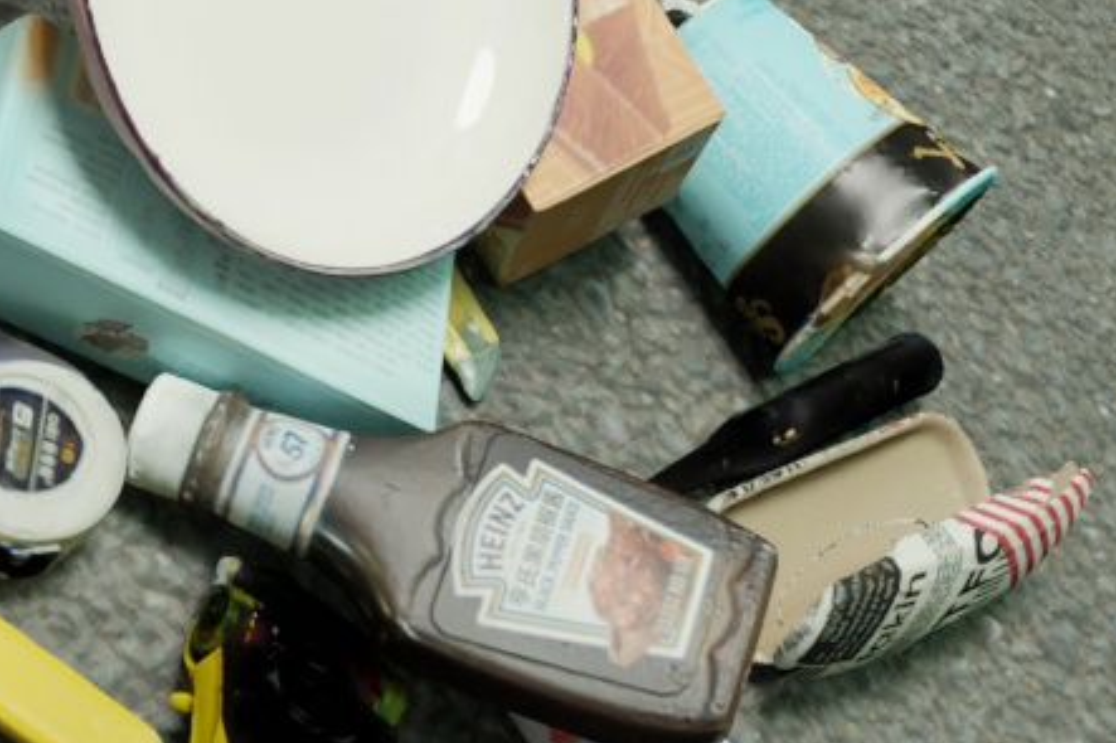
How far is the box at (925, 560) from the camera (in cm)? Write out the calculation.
Endpoints: (762, 623), (1092, 483)
True size ≈ 12.9 cm
Size in pixels = √((1092 − 762)² + (623 − 483)²) = 358 px
Focal length ≈ 2310 px
Distance from the camera = focal length × true size ÷ size in pixels = 2310 × 12.9 ÷ 358 = 83.2 cm
